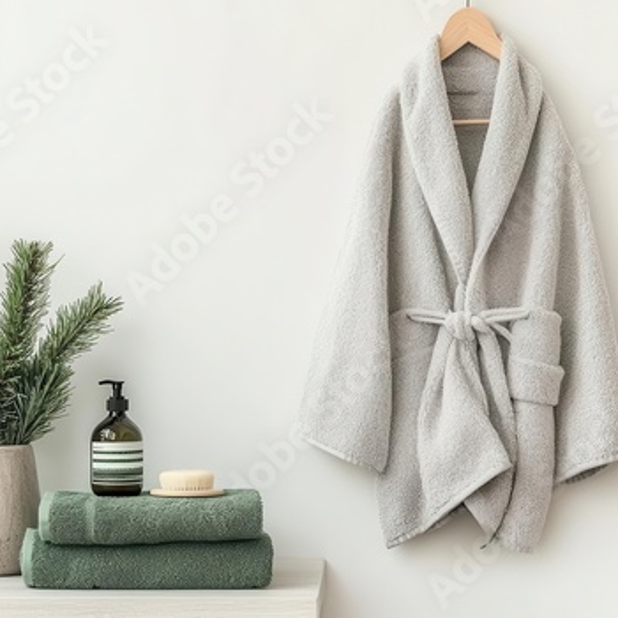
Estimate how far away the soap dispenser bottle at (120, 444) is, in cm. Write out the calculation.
Endpoints: (117, 380), (116, 495)
Actual size ≈ 14.7 cm
Size in pixels = √((117 − 116)² + (495 − 380)²) = 115 px
Focal length ≈ 1300 px
Distance = focal length × actual size ÷ size in pixels = 1300 × 14.7 ÷ 115 = 166.2 cm
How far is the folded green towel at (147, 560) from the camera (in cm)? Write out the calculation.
Endpoints: (20, 558), (273, 558)
Actual size ≈ 30.2 cm
Size in pixels = 273 − 20 = 253 px
Distance = focal length × actual size ÷ size in pixels = 1300 × 30.2 ÷ 253 = 155.2 cm
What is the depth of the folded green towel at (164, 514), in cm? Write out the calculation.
Endpoints: (38, 520), (263, 515)
Actual size ≈ 26.7 cm
Size in pixels = √((263 − 38)² + (520 − 515)²) = 225 px
Distance = focal length × actual size ÷ size in pixels = 1300 × 26.7 ÷ 225 = 154.3 cm
